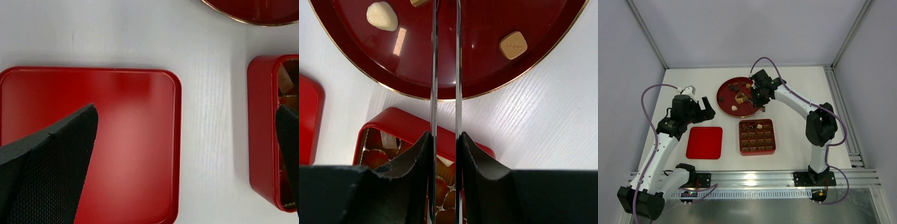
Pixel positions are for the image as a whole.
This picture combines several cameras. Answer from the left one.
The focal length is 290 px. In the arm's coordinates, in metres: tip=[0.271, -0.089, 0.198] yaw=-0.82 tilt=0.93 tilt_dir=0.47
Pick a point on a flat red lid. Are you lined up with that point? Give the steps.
Flat red lid: at (129, 149)
Spot straight below the gripper: (130, 92)
Offset right in the image: about -0.001 m
Offset up in the image: about -0.063 m
Image right, in the arm's axes = (cos(yaw), sin(yaw)) = (cos(-0.82), sin(-0.82)) = (0.682, -0.731)
Image up, in the arm's axes = (-sin(yaw), cos(yaw)) = (0.731, 0.682)
Move = offset right * image right + offset up * image up = -0.001 * (0.682, -0.731) + (-0.063) * (0.731, 0.682) = (-0.047, -0.042) m
New position = tip + move = (0.271, -0.089) + (-0.047, -0.042) = (0.224, -0.131) m
Length of the move = sqrt((-0.047)^2 + (-0.042)^2) = 0.063 m
Lined up (within 0.02 m)? 0.063 >= 0.02, so no
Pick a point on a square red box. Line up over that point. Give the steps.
Square red box: at (260, 120)
Spot straight below the gripper: (130, 92)
Offset right in the image: about 0.150 m
Offset up in the image: about -0.034 m
Image right, in the arm's axes = (cos(yaw), sin(yaw)) = (cos(-0.82), sin(-0.82)) = (0.682, -0.731)
Image up, in the arm's axes = (-sin(yaw), cos(yaw)) = (0.731, 0.682)
Move = offset right * image right + offset up * image up = 0.150 * (0.682, -0.731) + (-0.034) * (0.731, 0.682) = (0.077, -0.133) m
New position = tip + move = (0.271, -0.089) + (0.077, -0.133) = (0.348, -0.222) m
Length of the move = sqrt(0.077^2 + (-0.133)^2) = 0.154 m
Already lined up (within 0.02 m)? 0.154 >= 0.02, so no
